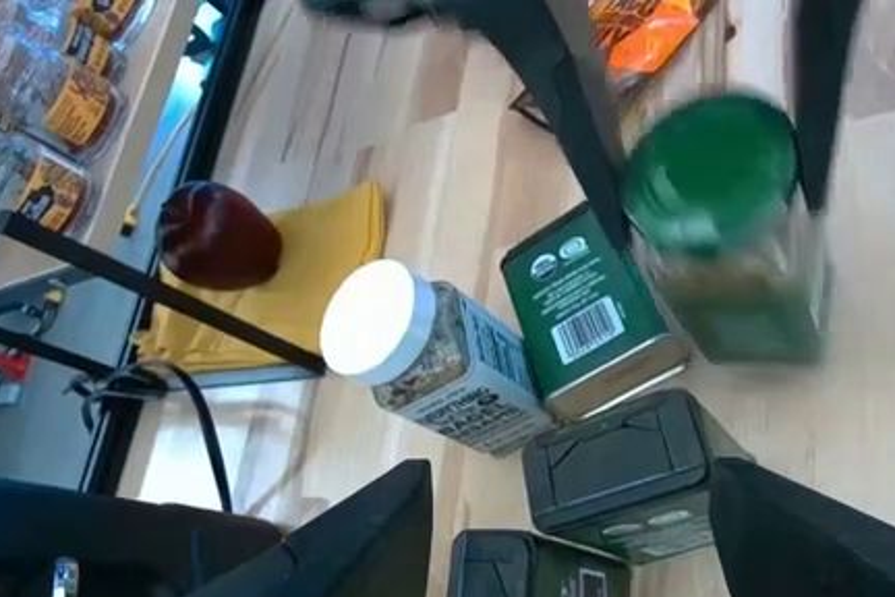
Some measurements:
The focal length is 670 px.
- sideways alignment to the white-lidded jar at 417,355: left 1.5 inches
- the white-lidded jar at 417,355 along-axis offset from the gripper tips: 5.0 inches
